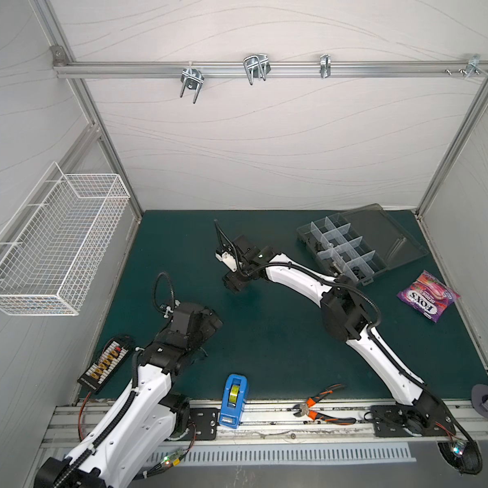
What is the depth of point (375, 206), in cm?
127.0
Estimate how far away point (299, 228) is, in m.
1.13
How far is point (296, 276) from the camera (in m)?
0.71
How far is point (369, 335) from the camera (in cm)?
65.9
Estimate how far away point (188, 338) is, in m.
0.64
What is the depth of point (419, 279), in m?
1.02
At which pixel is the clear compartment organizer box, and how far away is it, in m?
(364, 239), 1.108 m
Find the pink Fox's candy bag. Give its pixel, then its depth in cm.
(430, 296), 96.6 cm
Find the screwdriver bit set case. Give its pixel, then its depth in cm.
(116, 348), 86.1 cm
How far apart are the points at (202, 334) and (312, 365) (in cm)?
33.0
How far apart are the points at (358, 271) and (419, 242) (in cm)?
29.9
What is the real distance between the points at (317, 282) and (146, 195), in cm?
86.0
